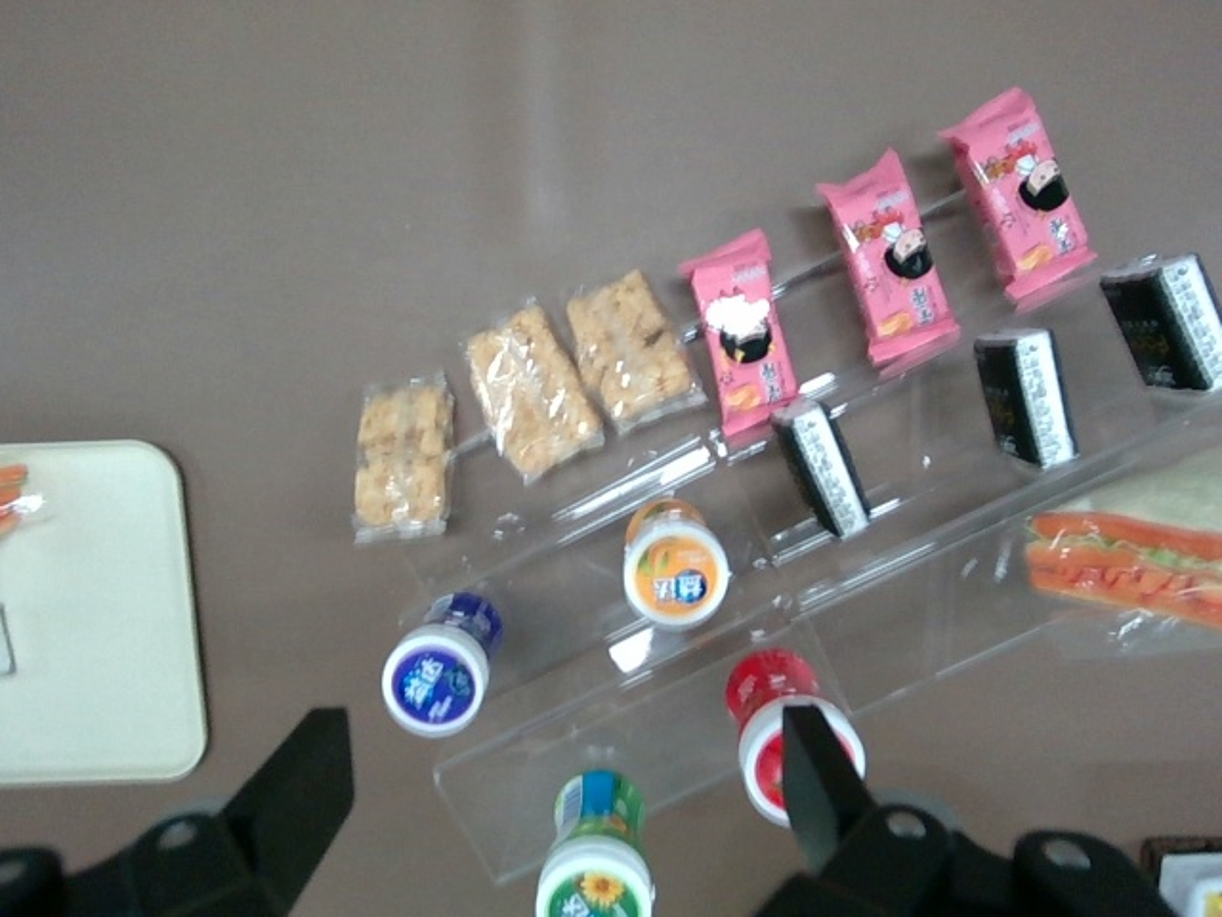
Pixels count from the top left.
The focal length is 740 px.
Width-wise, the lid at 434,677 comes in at 0.055 metres.
